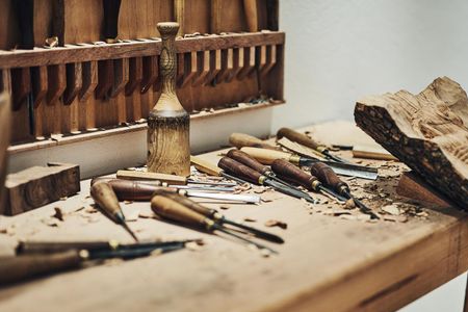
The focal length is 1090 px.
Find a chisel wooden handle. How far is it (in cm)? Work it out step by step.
Position in the image: (135, 189)
Endpoints: (112, 188), (176, 191)
Apparent span = √((176 - 112)² + (191 - 188)²) = 64 px
Real span ≈ 9.8 cm
Distance from the camera = focal length × real span / apparent span = 1090 × 9.8 / 64 = 166.9 cm
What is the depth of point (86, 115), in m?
1.849
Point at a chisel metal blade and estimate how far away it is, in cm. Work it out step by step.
Position in the image: (225, 197)
Endpoints: (184, 193), (260, 200)
Apparent span = √((260 - 184)² + (200 - 193)²) = 76 px
Real span ≈ 11.9 cm
Distance from the camera = focal length × real span / apparent span = 1090 × 11.9 / 76 = 170.7 cm
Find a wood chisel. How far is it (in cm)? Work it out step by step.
Position in the image: (151, 189)
Endpoints: (111, 187), (260, 199)
Apparent span = √((260 - 111)² + (199 - 187)²) = 149 px
Real span ≈ 23.1 cm
Distance from the camera = focal length × real span / apparent span = 1090 × 23.1 / 149 = 169.0 cm
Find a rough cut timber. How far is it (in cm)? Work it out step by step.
Position in the image: (40, 186)
Endpoints: (5, 199), (79, 173)
Apparent span = √((79 - 5)² + (199 - 173)²) = 78 px
Real span ≈ 11.9 cm
Distance from the camera = focal length × real span / apparent span = 1090 × 11.9 / 78 = 166.3 cm
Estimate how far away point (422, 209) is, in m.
1.703
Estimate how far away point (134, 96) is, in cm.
191.4
